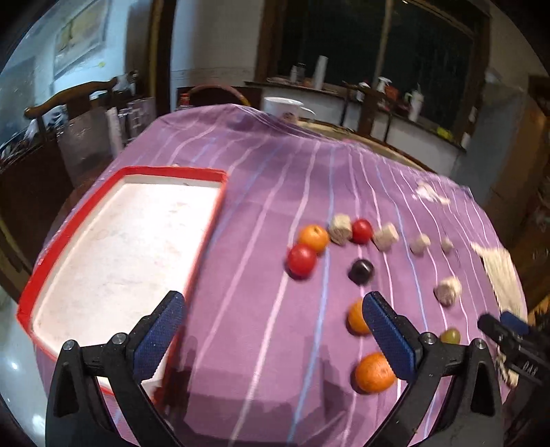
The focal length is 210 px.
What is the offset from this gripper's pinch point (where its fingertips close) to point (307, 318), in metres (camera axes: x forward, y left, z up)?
(0.049, -0.031, -0.045)

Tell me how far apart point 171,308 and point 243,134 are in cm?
48.0

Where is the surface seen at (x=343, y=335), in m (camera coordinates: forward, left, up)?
(0.168, -0.063, -0.095)

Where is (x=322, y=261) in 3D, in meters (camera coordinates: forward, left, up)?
(0.232, -0.055, -0.035)

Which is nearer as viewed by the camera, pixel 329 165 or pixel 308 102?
pixel 329 165

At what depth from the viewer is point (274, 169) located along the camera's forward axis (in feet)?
1.225

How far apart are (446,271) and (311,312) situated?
0.758ft

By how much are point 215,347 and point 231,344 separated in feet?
0.046

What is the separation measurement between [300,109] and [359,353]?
55.4cm

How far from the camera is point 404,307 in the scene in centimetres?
19.1

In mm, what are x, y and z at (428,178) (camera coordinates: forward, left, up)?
(473, -443, 150)

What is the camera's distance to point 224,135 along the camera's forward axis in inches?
17.37

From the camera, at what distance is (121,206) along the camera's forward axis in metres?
0.258

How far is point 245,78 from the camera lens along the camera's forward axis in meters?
1.355

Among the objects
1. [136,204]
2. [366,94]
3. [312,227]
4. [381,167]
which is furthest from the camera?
[366,94]

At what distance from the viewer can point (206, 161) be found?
0.355m

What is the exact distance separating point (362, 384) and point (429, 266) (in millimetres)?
206

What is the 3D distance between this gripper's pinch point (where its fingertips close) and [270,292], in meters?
0.069

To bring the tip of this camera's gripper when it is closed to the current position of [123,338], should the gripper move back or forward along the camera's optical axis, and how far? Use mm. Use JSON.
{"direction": "back", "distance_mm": 71}

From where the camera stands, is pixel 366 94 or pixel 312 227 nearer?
pixel 312 227

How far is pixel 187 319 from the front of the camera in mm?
162

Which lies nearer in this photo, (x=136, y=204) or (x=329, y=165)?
(x=136, y=204)

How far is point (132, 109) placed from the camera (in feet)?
1.374

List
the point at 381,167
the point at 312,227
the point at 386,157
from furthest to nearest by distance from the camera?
1. the point at 386,157
2. the point at 381,167
3. the point at 312,227

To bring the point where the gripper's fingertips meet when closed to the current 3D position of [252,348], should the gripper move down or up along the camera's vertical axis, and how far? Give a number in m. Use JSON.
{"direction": "down", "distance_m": 0.061}

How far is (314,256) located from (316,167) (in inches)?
10.09

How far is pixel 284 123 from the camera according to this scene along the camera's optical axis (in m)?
0.500
